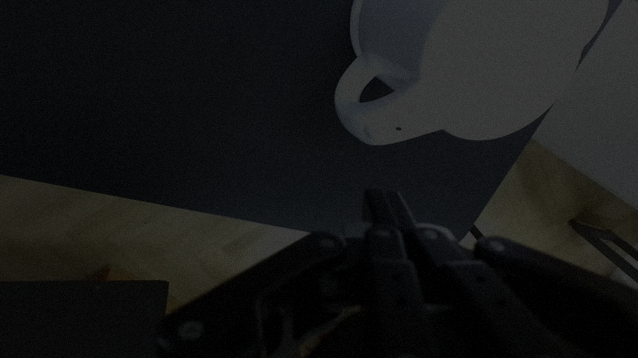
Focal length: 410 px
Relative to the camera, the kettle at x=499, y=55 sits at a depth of 29.1 cm.
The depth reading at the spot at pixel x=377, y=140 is 32.0 cm.
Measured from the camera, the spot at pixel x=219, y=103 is 44.6 cm away.
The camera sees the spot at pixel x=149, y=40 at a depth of 39.8 cm.
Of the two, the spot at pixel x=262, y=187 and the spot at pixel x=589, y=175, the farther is the spot at pixel x=589, y=175.
